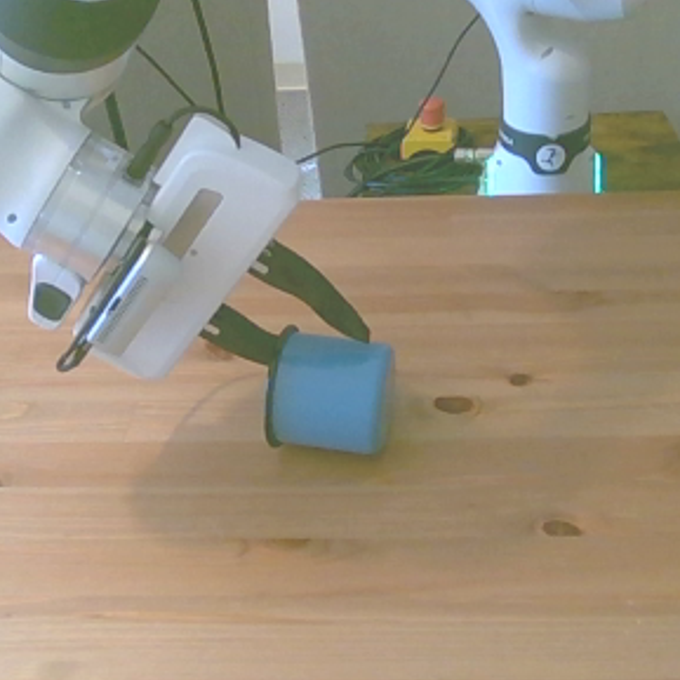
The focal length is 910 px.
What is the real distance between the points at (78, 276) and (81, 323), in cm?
5.4
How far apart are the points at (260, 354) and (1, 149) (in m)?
0.213
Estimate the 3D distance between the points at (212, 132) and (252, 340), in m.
0.158
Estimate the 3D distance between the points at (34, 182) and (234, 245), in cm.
12.1
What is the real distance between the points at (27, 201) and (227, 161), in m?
0.118
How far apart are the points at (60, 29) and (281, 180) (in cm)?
14.7
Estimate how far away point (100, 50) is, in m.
0.497
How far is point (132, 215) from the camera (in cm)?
56.4
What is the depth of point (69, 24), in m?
0.480
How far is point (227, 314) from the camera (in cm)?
63.3
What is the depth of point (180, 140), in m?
0.545
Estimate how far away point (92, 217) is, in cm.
54.2
